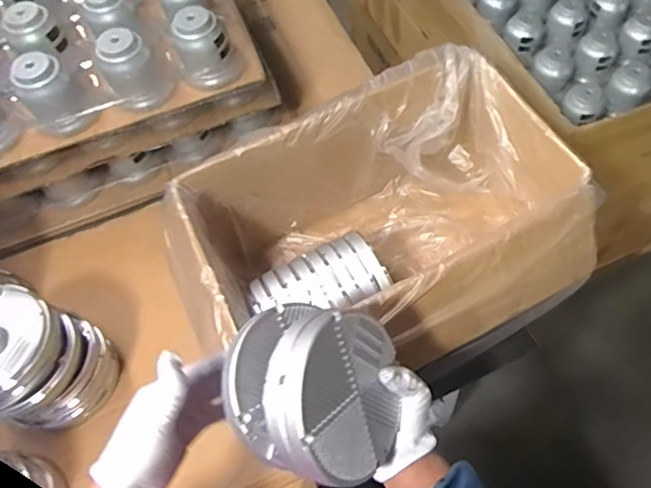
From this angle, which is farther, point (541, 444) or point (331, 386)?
point (541, 444)

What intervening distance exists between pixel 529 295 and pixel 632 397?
117.5cm

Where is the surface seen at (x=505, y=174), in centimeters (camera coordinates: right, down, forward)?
(27.1, -10.5, 75.4)

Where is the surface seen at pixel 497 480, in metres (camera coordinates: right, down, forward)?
(0.509, 0.699, 1.456)

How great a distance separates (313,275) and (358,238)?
7.7 centimetres

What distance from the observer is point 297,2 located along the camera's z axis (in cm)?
115.7

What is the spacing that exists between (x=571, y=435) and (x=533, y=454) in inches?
5.21

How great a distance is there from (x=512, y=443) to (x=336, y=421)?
1.33m

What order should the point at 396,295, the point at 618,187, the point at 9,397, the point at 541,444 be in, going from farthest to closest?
the point at 541,444, the point at 618,187, the point at 9,397, the point at 396,295

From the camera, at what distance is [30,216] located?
0.89 metres

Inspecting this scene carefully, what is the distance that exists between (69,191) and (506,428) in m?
1.32

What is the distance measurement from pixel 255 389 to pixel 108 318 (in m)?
0.52

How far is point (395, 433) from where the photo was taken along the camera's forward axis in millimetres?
468

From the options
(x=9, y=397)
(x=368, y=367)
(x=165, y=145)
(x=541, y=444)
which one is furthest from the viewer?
(x=541, y=444)

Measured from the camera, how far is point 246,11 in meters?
1.12

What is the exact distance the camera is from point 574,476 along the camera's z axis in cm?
142.0

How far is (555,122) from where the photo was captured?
86.7cm

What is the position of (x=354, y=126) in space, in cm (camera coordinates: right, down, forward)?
(4.2, -15.8, 70.8)

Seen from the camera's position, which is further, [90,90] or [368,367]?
[90,90]

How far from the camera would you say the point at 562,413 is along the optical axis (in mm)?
1516

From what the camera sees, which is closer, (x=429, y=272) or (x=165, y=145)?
(x=429, y=272)

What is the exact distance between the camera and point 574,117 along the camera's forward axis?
0.88 m

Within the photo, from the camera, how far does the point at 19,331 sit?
2.121ft
